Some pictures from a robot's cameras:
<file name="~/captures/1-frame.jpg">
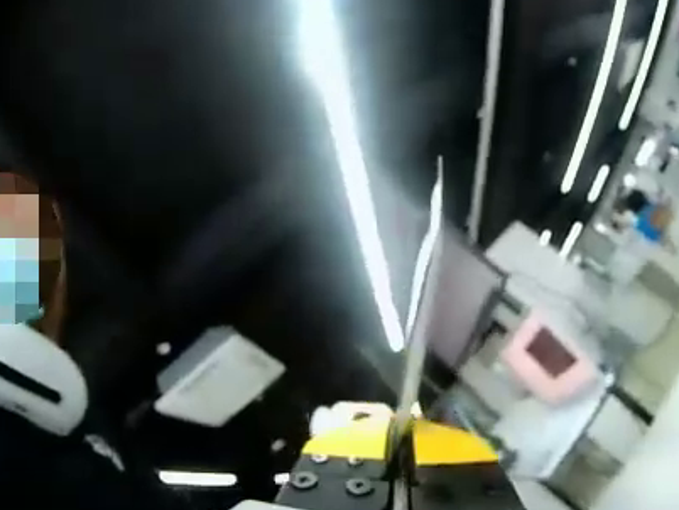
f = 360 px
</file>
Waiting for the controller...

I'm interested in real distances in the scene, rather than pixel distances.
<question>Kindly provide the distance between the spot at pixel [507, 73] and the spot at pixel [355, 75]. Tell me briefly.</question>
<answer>They're about 1.56 m apart.</answer>
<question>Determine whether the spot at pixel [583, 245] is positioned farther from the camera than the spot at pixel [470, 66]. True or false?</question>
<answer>True</answer>
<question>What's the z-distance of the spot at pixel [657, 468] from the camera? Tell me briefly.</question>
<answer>0.31 m.</answer>
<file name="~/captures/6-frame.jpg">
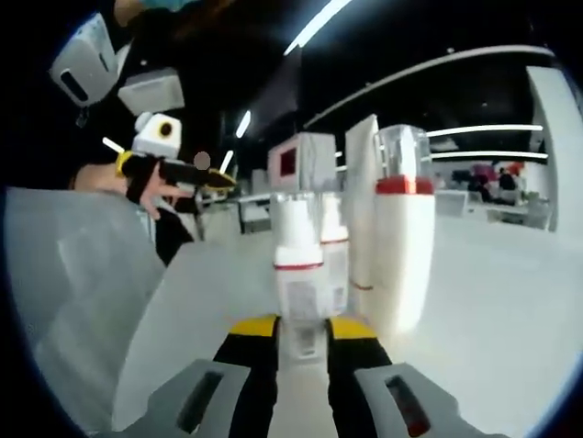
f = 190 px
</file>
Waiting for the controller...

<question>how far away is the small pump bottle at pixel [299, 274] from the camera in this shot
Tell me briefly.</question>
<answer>0.10 m from the camera.</answer>
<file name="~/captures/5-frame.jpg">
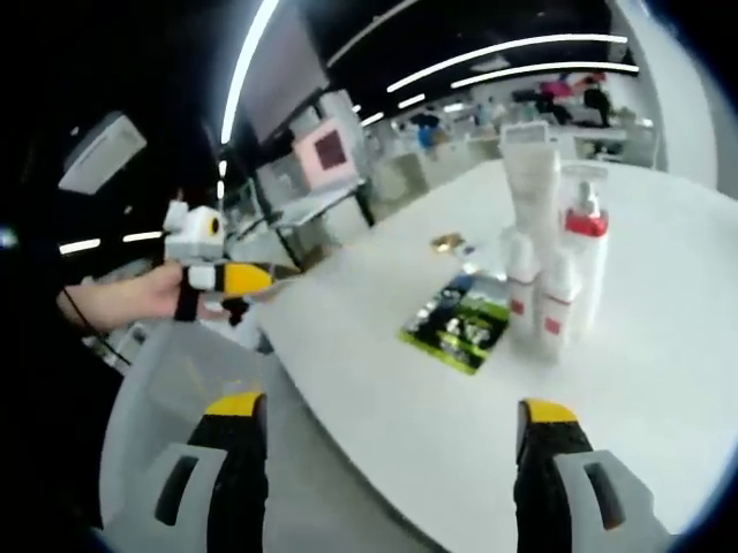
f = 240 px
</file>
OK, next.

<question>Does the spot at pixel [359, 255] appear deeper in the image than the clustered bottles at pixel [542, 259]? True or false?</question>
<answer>True</answer>
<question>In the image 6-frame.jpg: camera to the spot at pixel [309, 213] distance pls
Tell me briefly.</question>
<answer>Around 0.10 m.</answer>
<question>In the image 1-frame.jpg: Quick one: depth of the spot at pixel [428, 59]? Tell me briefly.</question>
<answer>The depth is 2.40 m.</answer>
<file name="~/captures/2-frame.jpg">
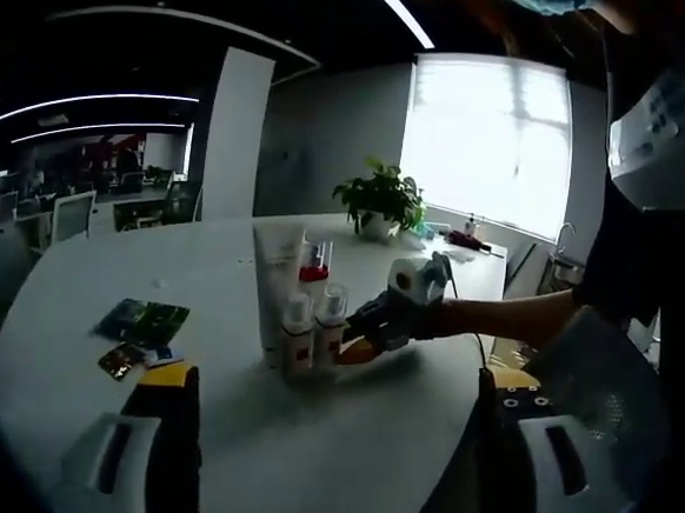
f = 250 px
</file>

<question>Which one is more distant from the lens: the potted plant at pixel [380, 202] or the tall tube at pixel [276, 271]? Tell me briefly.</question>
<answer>I think the potted plant.</answer>
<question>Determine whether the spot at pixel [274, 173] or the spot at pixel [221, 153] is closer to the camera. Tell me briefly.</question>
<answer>I'd say the spot at pixel [221, 153].</answer>
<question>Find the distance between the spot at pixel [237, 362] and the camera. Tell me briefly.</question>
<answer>Somewhere near 0.29 m.</answer>
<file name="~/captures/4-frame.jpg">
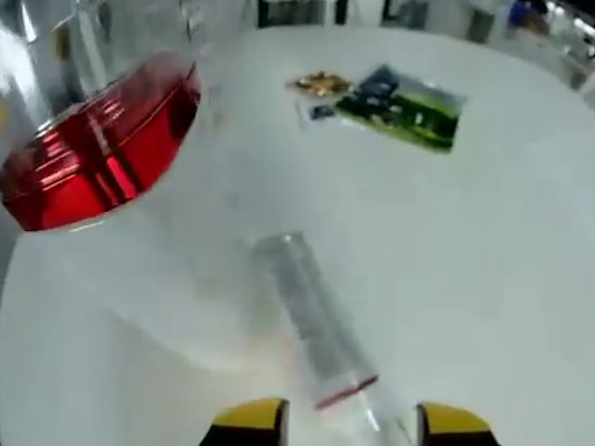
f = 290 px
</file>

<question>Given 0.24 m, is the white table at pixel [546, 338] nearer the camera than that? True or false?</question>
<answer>True</answer>
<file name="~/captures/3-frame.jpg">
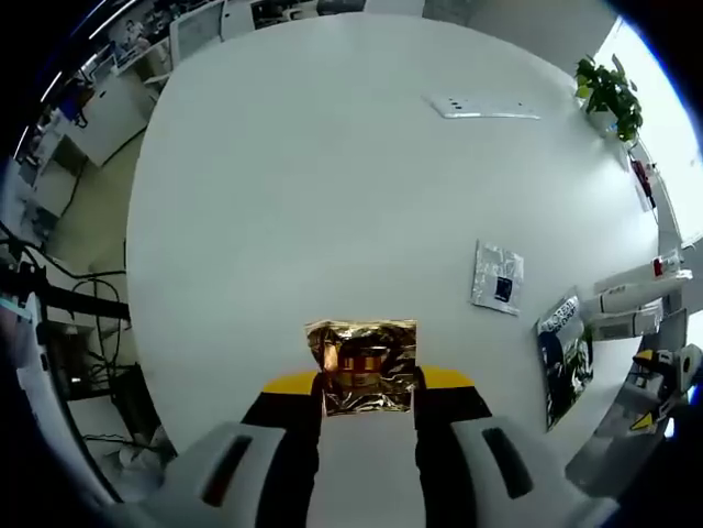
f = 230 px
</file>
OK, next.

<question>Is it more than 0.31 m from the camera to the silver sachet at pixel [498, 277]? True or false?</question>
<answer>False</answer>
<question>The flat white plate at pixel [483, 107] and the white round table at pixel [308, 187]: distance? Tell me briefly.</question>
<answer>Roughly 0.31 m in a straight line.</answer>
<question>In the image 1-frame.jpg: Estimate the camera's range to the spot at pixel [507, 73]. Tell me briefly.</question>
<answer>2.72 m, roughly.</answer>
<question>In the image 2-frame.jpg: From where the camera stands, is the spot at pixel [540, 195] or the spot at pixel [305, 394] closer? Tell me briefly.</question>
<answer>The spot at pixel [305, 394] is closer.</answer>
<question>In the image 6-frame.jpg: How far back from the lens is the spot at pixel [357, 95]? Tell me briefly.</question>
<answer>It's roughly 2.96 m from the lens.</answer>
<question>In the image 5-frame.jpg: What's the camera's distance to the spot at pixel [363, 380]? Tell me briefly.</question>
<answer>I'd estimate 0.27 m.</answer>
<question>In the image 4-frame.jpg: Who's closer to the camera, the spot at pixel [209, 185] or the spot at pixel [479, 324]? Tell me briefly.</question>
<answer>That would be the spot at pixel [479, 324].</answer>
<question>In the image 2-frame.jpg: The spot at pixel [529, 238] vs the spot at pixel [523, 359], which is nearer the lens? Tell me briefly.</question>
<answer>The spot at pixel [523, 359] is in front.</answer>
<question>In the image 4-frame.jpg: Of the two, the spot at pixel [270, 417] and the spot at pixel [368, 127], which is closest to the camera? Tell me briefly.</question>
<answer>the spot at pixel [270, 417]</answer>
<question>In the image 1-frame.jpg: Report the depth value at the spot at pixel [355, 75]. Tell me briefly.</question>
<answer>I'd estimate 2.22 m.</answer>
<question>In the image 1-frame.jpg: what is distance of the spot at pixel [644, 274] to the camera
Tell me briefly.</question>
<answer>2.47 m.</answer>
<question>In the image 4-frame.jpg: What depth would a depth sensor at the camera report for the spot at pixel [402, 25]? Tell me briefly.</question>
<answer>2.99 m, roughly.</answer>
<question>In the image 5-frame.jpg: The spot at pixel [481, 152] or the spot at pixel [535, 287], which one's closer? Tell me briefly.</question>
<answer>The spot at pixel [535, 287].</answer>
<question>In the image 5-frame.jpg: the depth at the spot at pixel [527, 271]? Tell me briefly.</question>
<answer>About 0.18 m.</answer>
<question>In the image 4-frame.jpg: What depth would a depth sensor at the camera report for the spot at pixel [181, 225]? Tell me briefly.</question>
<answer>It's roughly 0.19 m from the lens.</answer>
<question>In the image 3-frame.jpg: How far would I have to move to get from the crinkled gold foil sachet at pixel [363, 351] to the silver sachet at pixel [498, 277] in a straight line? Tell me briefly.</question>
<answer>Approximately 0.16 m.</answer>
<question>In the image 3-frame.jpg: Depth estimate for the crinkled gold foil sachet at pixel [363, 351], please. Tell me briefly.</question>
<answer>Roughly 0.11 m.</answer>
